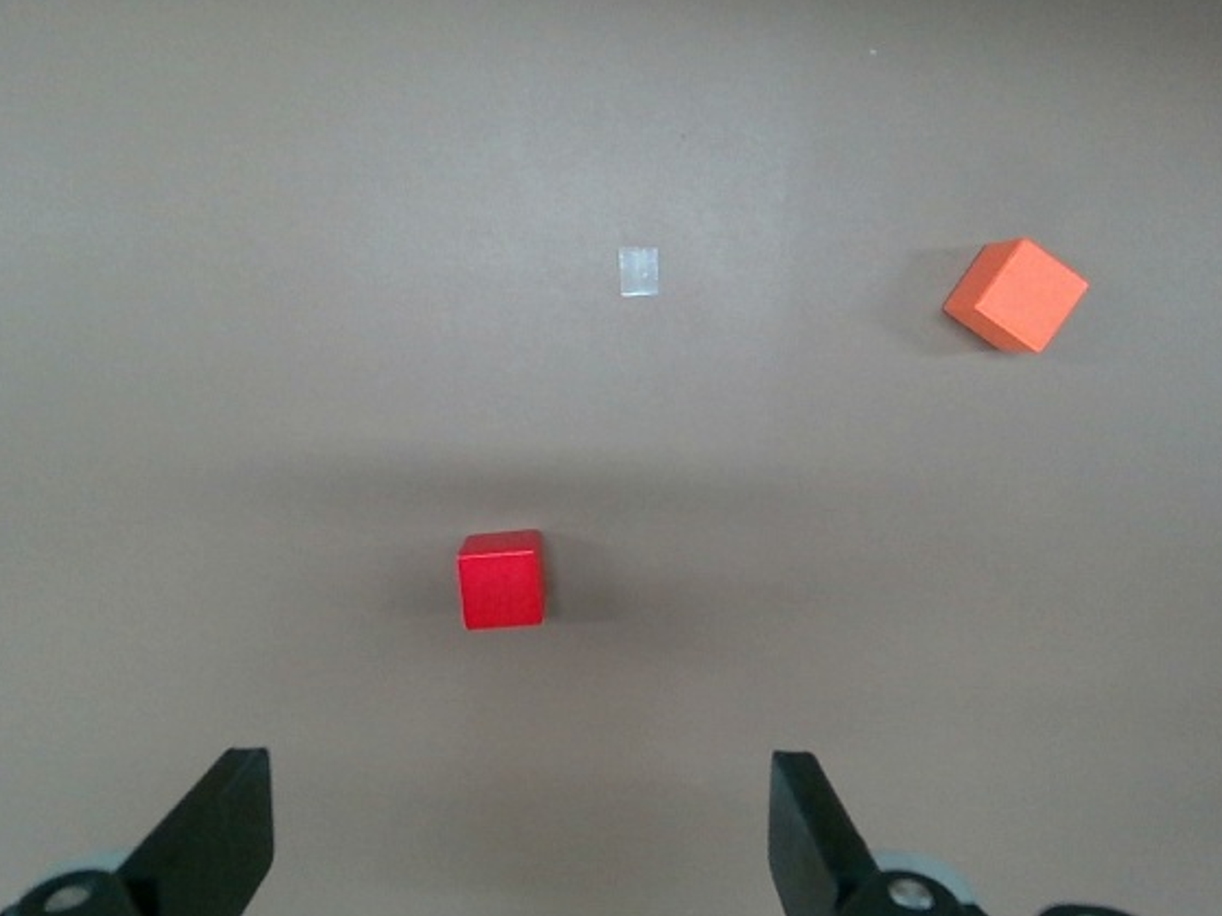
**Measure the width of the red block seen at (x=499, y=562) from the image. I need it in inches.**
It measures about 2.0in.

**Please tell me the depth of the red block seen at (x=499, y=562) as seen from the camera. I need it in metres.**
Close to 0.521m.

